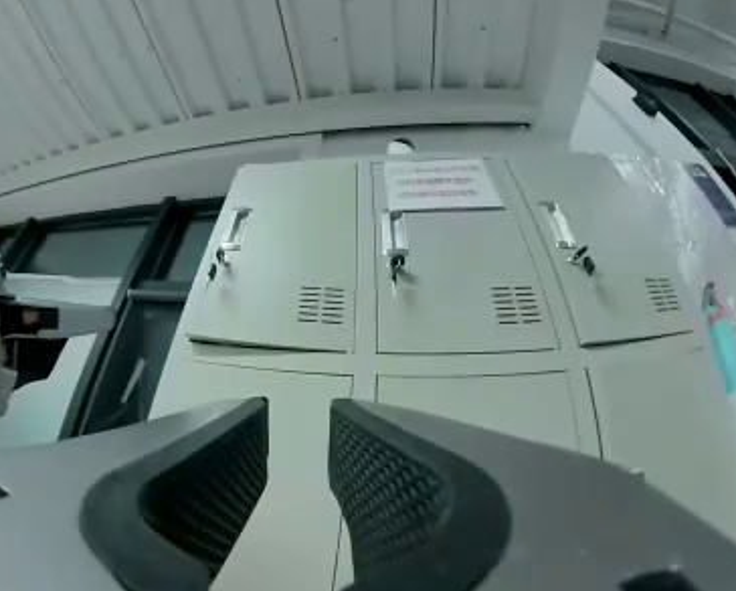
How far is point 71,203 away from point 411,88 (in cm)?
250.4

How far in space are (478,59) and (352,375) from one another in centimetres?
166.3

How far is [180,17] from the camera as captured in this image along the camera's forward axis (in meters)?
0.917

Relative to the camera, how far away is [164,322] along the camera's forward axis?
130.5 centimetres

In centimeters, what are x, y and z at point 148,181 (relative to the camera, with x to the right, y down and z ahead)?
(-133.2, -68.4, 146.8)

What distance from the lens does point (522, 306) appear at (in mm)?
447

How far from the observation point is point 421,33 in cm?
116.1

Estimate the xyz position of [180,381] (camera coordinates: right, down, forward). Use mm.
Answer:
(-270, 137, 397)

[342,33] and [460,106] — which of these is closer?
[342,33]

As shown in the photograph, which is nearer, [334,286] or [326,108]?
[334,286]

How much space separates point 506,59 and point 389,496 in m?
1.867

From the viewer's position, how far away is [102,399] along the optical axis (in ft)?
3.395

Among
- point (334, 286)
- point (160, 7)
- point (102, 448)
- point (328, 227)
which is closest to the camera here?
point (102, 448)

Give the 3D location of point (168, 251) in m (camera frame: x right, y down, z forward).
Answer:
(-1.184, -0.237, 1.560)

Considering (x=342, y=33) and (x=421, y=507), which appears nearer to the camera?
(x=421, y=507)

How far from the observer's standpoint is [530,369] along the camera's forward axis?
0.402 m

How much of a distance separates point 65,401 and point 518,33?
9.102ft

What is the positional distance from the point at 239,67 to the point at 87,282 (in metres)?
1.560

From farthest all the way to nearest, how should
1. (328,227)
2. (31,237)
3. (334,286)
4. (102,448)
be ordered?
(31,237)
(328,227)
(334,286)
(102,448)

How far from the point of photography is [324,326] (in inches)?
17.15

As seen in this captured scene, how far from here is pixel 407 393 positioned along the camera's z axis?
15.52 inches

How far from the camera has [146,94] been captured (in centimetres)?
122.6

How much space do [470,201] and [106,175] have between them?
2114 mm
